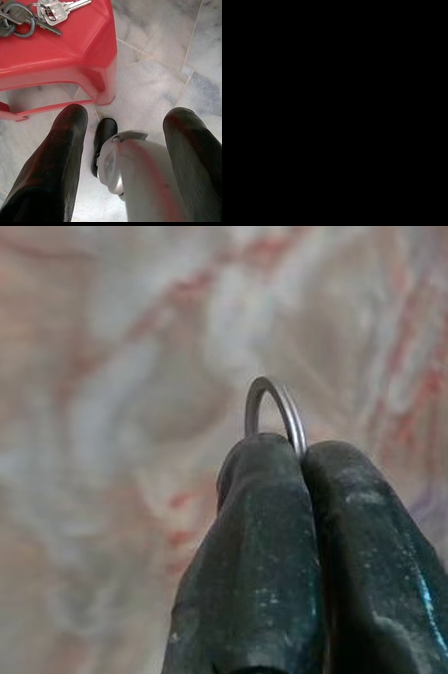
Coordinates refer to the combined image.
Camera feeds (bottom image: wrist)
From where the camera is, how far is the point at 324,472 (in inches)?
3.10

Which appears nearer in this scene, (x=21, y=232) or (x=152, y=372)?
(x=21, y=232)

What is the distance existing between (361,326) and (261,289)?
13.0 cm

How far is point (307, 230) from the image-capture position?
270mm

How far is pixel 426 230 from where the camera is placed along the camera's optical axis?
401mm

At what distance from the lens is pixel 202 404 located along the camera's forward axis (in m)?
0.24

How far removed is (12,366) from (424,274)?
1.216 feet

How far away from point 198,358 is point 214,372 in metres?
0.01

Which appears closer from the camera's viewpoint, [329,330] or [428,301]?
[329,330]

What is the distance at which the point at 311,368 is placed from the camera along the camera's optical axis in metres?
0.32

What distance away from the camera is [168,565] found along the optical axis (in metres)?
0.26

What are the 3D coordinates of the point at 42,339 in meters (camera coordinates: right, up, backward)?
(-0.058, 0.036, -0.172)

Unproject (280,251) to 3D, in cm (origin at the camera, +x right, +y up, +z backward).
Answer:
(2.8, 10.0, -25.6)

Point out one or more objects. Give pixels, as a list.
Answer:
- thin metal ring (276, 414)

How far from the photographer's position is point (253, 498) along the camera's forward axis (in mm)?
68

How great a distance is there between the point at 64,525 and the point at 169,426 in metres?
0.06

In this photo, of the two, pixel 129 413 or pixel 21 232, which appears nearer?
pixel 21 232

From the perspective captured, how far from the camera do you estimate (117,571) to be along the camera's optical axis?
233mm
